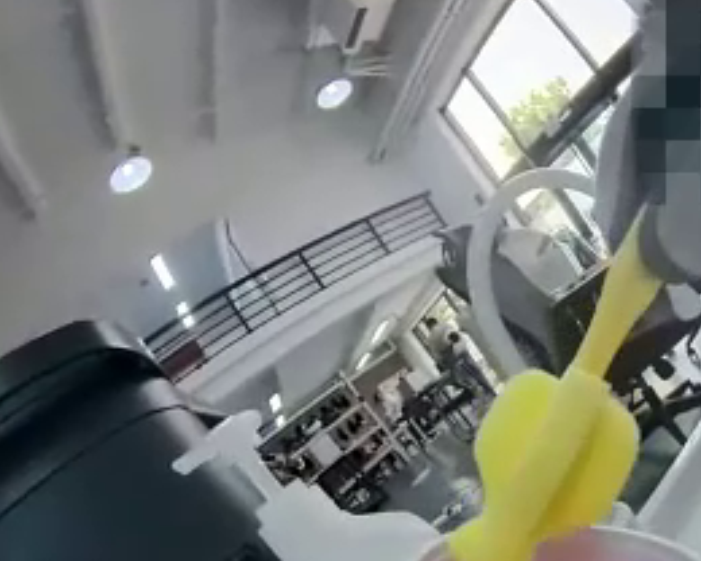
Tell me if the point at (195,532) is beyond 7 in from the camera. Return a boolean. true
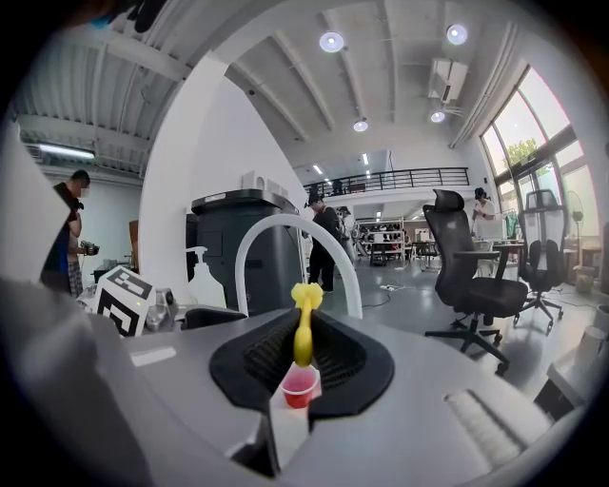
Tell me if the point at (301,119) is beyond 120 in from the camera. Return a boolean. true
